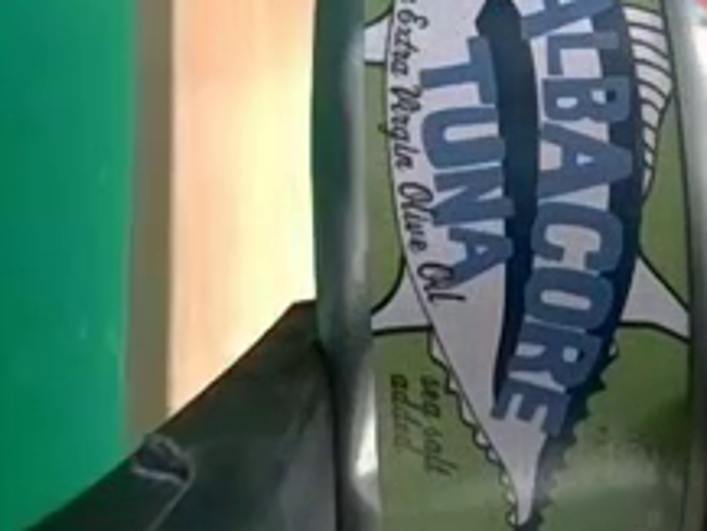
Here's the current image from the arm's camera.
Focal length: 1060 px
The camera sees the green-labelled albacore tuna can located at (522,252) at a depth of 9 cm.
The camera sees the point at (229,386) at a depth of 9 cm.
The camera sees the point at (213,522) at a depth of 7 cm.
The camera sees the labelled wall located at (509,89) at a depth of 9 cm.
The camera sees the point at (552,447) at a depth of 9 cm.
